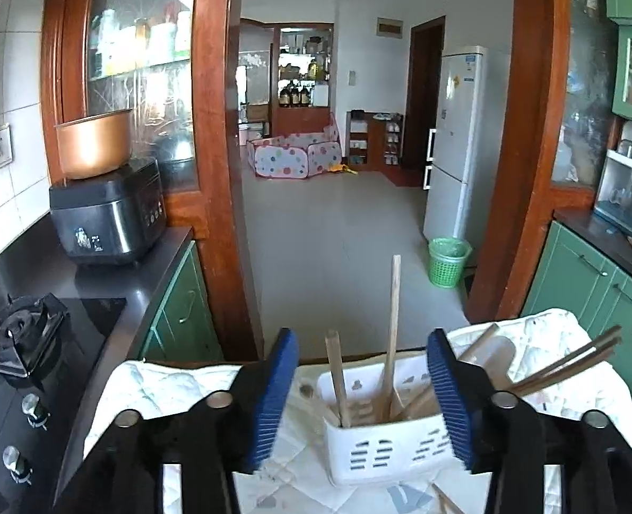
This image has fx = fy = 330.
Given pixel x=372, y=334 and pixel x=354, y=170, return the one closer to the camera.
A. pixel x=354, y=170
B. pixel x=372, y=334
B. pixel x=372, y=334
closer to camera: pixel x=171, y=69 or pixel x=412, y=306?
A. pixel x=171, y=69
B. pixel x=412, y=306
A. pixel x=171, y=69
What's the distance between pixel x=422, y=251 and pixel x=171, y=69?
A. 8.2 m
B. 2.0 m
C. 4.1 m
B. 2.0 m
